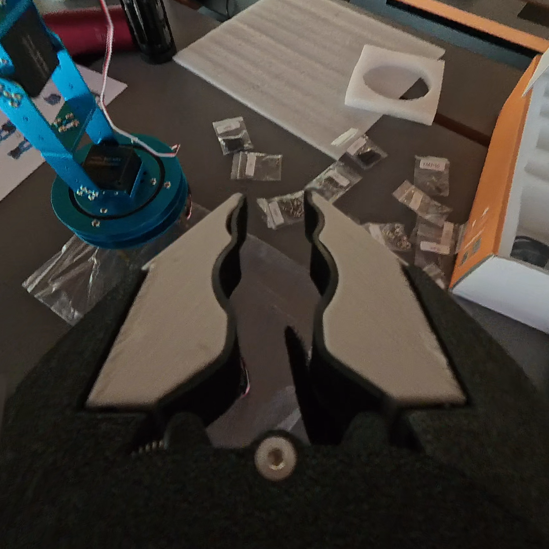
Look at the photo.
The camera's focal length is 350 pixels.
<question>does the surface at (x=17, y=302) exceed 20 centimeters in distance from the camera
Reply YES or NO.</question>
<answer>YES</answer>
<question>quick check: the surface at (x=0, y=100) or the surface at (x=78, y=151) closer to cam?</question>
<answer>surface at (x=0, y=100)</answer>
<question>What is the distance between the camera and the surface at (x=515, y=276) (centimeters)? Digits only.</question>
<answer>28.9</answer>
